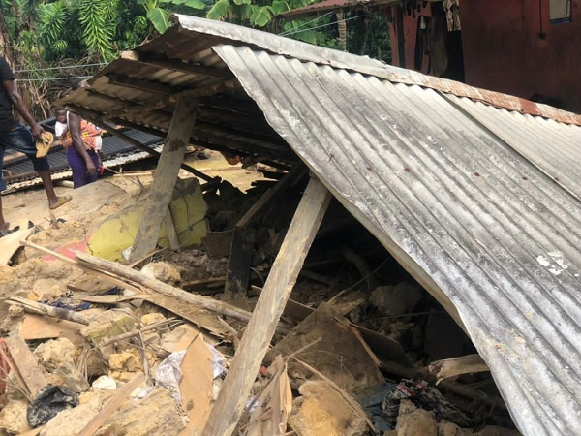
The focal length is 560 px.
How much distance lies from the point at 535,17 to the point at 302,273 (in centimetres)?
736

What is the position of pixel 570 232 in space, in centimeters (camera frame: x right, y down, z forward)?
(166, 8, 332)

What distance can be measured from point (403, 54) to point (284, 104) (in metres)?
8.83

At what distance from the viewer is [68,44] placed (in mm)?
17219

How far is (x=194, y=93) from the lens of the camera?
5.17 m

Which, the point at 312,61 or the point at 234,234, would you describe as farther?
the point at 234,234

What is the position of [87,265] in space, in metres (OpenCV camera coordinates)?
(-1.62, 0.38, 4.48)

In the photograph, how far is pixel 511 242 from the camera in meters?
3.04

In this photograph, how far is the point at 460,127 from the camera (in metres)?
4.30

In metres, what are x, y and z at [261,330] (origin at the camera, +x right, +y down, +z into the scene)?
(-0.16, 0.63, 3.14)

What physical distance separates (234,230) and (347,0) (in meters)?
6.92

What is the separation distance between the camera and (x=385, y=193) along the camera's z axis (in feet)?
10.3

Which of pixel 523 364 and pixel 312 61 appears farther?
pixel 312 61

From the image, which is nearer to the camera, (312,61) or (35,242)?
(312,61)

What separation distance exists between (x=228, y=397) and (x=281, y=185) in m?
3.24

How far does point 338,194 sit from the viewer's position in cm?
300

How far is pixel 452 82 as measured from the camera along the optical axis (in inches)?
206

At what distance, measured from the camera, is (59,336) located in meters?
4.06

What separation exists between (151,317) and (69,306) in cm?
76

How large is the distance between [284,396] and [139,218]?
10.9 feet

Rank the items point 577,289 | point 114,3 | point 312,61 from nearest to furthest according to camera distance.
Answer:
point 577,289
point 312,61
point 114,3

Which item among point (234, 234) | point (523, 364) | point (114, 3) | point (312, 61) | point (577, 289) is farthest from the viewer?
point (114, 3)

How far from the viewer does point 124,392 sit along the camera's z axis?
326 cm
